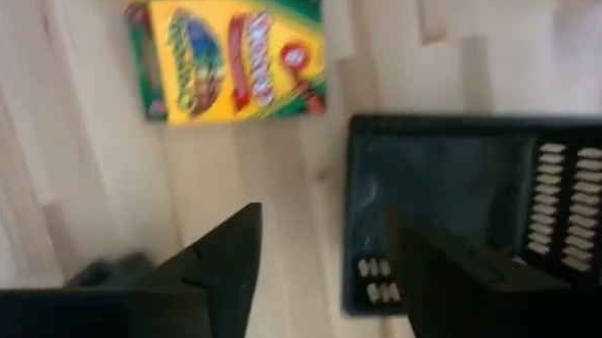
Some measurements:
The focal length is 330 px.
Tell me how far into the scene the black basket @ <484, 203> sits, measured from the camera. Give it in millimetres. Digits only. 236
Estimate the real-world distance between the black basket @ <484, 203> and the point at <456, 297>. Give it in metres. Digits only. 0.193
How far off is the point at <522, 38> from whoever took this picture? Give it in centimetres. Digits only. 21.8
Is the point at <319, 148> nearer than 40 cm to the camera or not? Yes
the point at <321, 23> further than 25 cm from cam No
